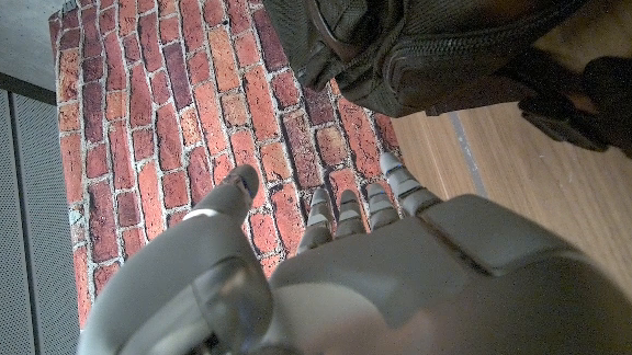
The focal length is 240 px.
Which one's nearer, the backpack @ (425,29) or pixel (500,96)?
the backpack @ (425,29)
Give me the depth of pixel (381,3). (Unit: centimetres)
14.6 centimeters
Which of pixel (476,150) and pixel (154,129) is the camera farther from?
pixel (154,129)
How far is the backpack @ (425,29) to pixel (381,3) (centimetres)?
5.1 centimeters
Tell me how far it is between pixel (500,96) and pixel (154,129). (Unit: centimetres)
73.9 centimeters
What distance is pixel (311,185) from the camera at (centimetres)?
55.1 centimeters
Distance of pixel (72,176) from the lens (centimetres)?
63.0 centimeters
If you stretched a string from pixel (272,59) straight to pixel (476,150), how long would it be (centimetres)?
51.9 centimeters
